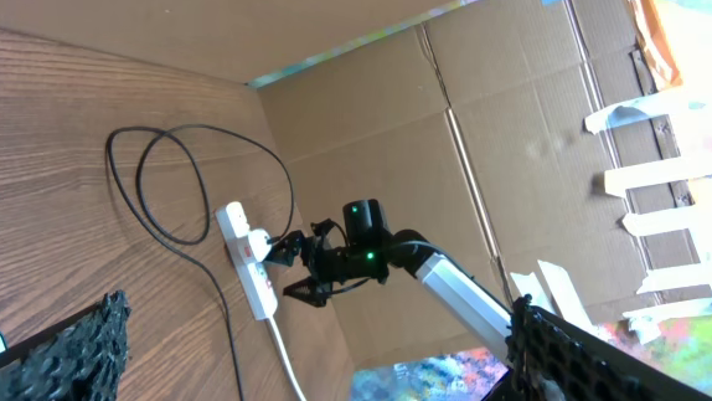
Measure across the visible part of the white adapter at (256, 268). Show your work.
Physical size ~ 20.6 cm
Edges: (234, 203), (273, 314)
Size in the image = sqrt((273 - 234)**2 + (314 - 203)**2) = 118 px
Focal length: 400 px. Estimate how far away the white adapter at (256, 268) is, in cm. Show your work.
Depth = focal length * physical size / size in the image = 400 * 20.6 / 118 = 69.8 cm
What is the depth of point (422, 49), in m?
0.96
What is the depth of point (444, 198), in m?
1.00
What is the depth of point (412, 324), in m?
1.05
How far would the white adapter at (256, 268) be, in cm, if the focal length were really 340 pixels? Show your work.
Depth = focal length * physical size / size in the image = 340 * 20.6 / 118 = 59.4 cm
